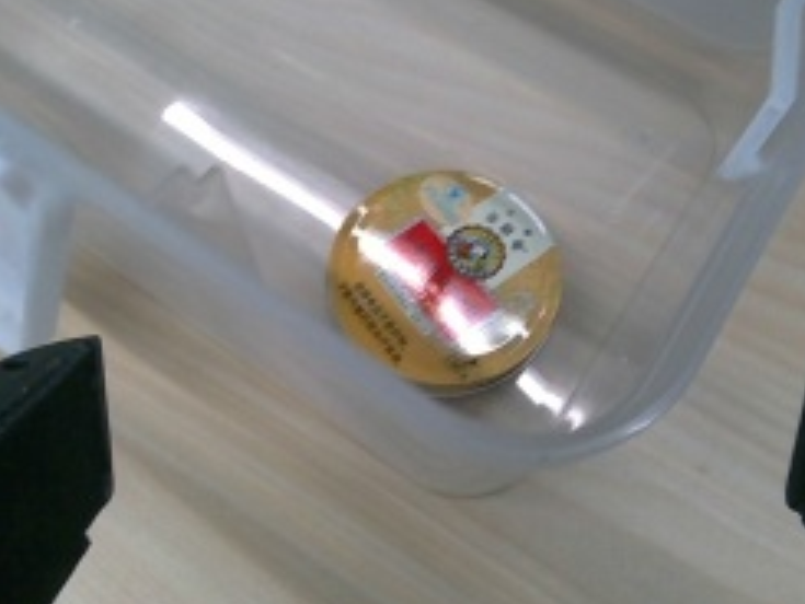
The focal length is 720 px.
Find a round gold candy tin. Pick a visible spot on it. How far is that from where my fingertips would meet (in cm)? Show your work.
Where the fingertips would meet: pixel (433, 349), depth ≈ 11.2 cm
Round gold candy tin: pixel (441, 254), depth ≈ 21.6 cm
Forward = object depth − fingertip depth = 21.6 − 11.2 = 10.4 cm
Right of the fingertips ≈ 1.1 cm
Down from the fingertips ≈ -2.3 cm
Straight-line distance = √(forward² + right² + down²) = √(10.4² + 1.1² + (-2.3)²) = 10.7 cm
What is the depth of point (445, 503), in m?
0.215
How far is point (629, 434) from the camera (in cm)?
22.2
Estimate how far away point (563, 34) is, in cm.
27.8
